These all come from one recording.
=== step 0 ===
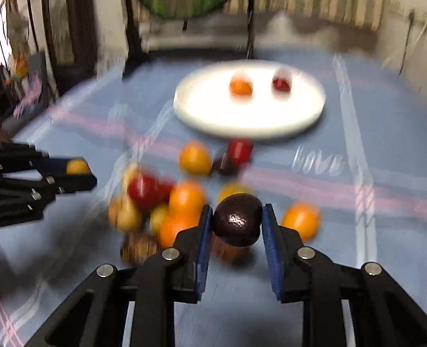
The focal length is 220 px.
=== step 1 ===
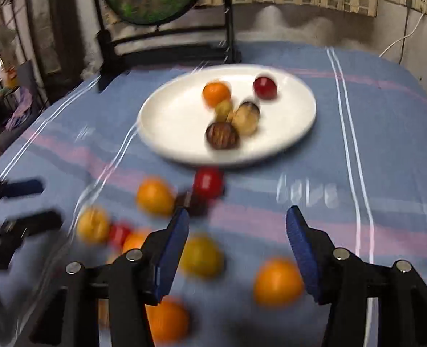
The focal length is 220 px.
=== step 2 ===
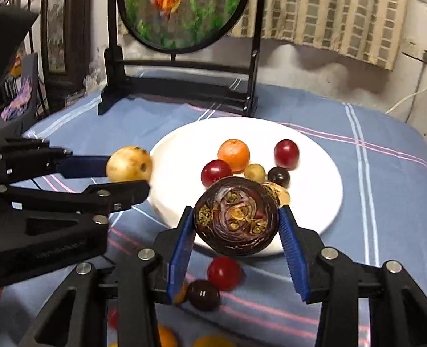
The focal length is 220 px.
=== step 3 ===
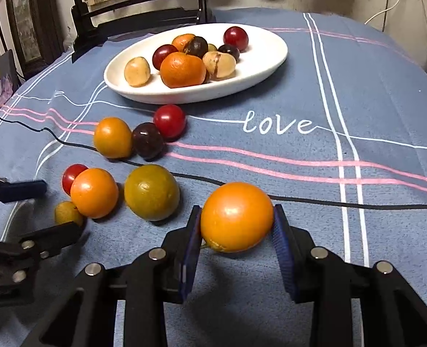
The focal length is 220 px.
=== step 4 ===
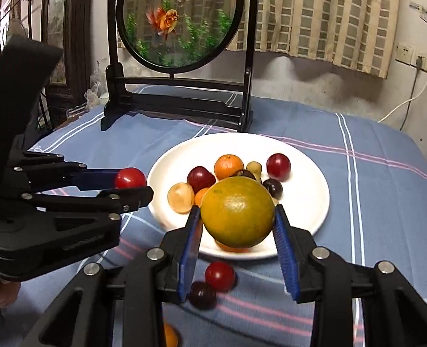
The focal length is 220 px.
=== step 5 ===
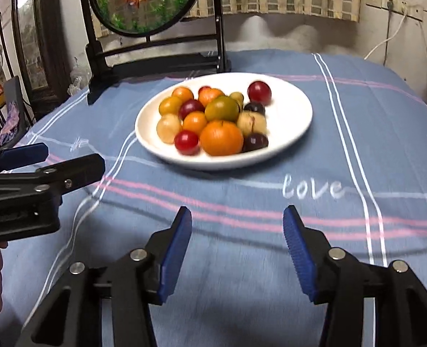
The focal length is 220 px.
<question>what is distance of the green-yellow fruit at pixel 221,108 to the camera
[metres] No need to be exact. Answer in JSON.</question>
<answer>{"result_m": 0.26}</answer>
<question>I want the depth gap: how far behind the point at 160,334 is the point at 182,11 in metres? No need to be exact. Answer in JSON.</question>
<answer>{"result_m": 0.23}</answer>
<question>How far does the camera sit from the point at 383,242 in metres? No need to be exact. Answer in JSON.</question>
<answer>{"result_m": 0.15}</answer>
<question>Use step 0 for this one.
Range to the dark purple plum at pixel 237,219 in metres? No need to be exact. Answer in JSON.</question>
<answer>{"result_m": 0.12}</answer>
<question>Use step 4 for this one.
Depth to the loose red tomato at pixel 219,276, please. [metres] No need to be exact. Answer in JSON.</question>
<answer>{"result_m": 0.21}</answer>
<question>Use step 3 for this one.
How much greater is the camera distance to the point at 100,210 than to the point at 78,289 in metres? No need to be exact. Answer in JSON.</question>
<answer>{"result_m": 0.09}</answer>
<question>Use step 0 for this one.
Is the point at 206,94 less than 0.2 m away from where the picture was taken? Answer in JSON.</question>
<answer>{"result": false}</answer>
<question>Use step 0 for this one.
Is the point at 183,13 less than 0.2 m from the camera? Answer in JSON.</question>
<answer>{"result": false}</answer>
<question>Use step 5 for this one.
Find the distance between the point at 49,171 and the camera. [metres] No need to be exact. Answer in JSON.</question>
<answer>{"result_m": 0.10}</answer>
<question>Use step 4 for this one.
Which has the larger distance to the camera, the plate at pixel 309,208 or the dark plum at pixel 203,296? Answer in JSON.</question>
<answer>{"result": "plate"}</answer>
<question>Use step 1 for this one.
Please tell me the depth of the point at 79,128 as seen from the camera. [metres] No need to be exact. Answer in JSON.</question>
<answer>{"result_m": 0.37}</answer>
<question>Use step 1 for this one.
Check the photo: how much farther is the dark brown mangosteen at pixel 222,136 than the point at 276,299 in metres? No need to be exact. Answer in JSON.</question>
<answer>{"result_m": 0.11}</answer>
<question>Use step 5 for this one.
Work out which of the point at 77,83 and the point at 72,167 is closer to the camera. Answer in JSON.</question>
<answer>{"result": "point at 72,167"}</answer>
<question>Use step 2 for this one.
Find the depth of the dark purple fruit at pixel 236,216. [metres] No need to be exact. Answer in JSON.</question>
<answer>{"result_m": 0.11}</answer>
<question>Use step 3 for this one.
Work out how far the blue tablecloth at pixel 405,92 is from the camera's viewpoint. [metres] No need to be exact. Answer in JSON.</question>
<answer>{"result_m": 0.20}</answer>
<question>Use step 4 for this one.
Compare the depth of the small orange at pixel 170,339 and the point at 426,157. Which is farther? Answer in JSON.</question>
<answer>{"result": "point at 426,157"}</answer>
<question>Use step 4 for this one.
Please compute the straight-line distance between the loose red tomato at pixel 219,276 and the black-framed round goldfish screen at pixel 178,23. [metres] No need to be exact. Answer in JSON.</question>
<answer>{"result_m": 0.44}</answer>
